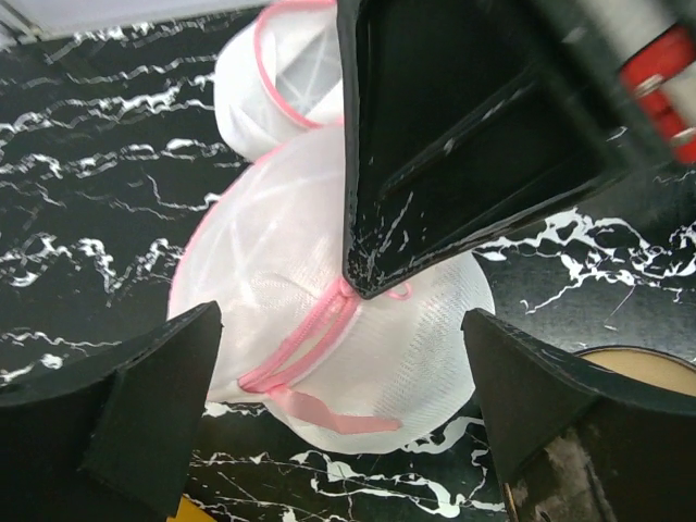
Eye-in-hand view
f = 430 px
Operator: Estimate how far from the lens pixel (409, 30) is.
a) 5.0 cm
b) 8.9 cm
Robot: b) 8.9 cm
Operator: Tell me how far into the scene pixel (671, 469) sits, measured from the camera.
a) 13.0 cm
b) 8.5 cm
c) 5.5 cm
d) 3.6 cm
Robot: c) 5.5 cm
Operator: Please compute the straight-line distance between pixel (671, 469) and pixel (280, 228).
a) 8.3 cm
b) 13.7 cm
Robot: b) 13.7 cm
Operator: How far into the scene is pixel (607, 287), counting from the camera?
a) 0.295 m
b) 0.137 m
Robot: a) 0.295 m
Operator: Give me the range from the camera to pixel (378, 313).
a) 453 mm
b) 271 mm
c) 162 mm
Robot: c) 162 mm
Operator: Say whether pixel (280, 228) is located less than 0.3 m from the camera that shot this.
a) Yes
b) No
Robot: a) Yes
